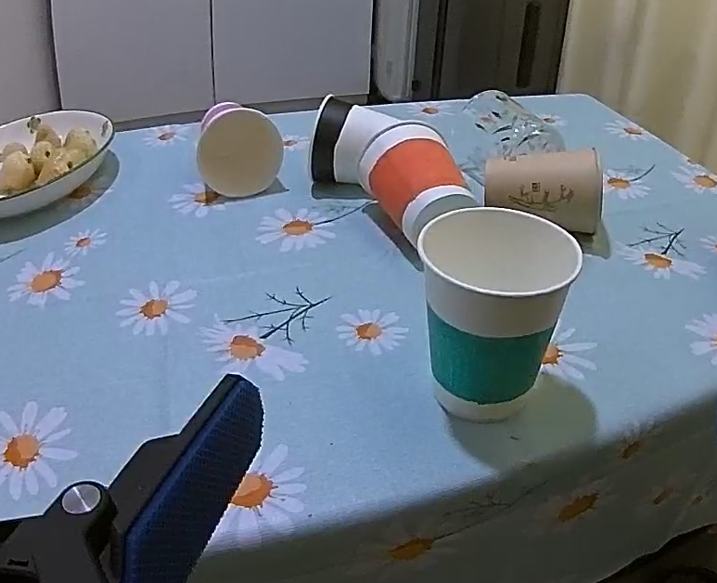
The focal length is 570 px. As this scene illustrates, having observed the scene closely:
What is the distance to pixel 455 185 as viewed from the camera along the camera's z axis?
0.38 m

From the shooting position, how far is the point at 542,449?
0.884ft

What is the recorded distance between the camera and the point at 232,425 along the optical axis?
0.11m

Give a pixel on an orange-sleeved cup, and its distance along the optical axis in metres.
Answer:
[420, 183], 0.386 metres

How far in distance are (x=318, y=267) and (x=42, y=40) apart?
1496 millimetres

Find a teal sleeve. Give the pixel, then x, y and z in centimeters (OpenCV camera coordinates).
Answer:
[489,365], at (5.9, 3.4, 25.8)

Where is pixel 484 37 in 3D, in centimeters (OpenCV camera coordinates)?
(28.4, -60.2, 124.6)

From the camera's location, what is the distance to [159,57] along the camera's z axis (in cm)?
154.2

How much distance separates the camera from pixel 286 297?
0.38 meters

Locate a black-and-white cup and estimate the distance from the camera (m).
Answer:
[344, 139], 0.453 m

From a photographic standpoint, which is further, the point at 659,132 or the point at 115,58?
the point at 115,58

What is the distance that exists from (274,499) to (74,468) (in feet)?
0.35

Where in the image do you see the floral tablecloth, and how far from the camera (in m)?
[121,306], 0.366 m

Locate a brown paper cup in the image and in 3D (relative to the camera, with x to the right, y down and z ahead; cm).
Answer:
(545, 187), at (13.6, -7.5, 39.7)

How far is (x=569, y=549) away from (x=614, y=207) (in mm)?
293

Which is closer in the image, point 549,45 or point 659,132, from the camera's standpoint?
point 659,132

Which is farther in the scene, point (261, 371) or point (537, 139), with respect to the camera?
point (537, 139)

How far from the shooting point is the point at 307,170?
52.1 centimetres

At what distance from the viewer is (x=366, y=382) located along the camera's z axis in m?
0.32

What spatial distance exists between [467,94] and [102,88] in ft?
3.58

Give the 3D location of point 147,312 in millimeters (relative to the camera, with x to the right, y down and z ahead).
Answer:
(-140, 16, 361)

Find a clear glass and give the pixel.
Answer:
[516,127]

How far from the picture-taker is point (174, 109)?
165.2 centimetres
